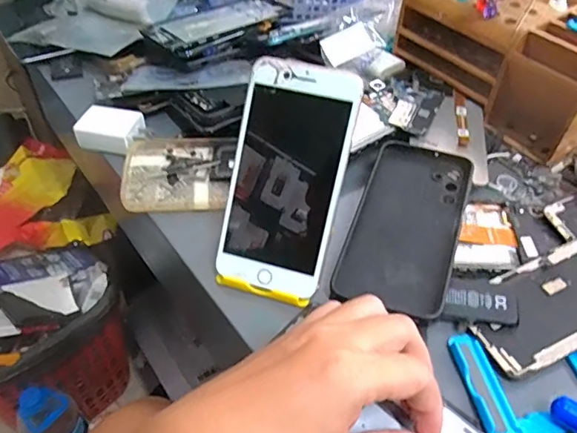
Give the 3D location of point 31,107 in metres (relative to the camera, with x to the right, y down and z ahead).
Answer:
(-0.604, -0.257, 1.150)

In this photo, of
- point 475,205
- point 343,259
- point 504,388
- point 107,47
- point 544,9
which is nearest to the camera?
point 504,388

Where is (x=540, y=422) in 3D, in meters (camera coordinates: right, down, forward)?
(0.152, 0.124, 0.295)

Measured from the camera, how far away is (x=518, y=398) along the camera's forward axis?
0.31 m

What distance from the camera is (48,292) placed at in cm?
77.7

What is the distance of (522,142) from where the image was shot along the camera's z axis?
483 millimetres

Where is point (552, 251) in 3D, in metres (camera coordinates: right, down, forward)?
(0.199, 0.027, 0.368)

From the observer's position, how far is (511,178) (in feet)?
1.45

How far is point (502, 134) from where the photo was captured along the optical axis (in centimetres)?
48.5

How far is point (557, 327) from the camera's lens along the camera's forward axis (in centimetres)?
32.8

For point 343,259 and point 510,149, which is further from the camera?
point 510,149

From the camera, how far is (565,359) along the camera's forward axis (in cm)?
31.8

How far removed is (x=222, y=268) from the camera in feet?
1.17

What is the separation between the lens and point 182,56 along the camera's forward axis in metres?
0.50

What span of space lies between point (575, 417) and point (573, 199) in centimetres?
18.8

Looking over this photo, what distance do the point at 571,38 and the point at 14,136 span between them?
123.7cm

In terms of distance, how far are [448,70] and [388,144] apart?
0.14m

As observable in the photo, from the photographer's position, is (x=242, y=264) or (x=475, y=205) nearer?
(x=242, y=264)

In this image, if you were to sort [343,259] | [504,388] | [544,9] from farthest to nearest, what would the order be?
[544,9], [343,259], [504,388]

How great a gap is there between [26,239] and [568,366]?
75.8cm

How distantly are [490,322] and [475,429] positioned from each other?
7.4cm

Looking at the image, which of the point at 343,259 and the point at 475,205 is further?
the point at 475,205

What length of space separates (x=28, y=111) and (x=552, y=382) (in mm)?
1230
